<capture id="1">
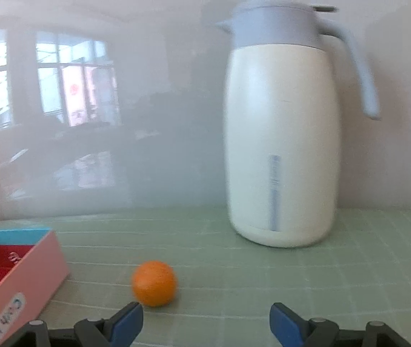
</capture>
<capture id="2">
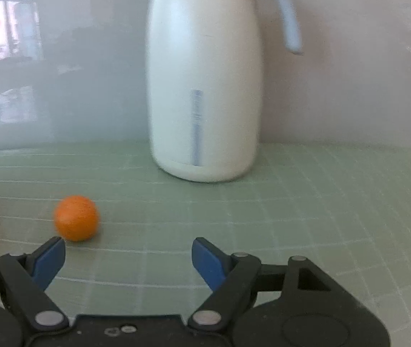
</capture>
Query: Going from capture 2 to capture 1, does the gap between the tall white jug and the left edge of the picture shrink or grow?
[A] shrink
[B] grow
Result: B
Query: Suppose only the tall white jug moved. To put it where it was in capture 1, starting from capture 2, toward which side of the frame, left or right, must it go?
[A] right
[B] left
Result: A
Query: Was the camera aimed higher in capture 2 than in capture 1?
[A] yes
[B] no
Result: B
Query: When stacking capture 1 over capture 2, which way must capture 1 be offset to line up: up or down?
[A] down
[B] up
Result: B
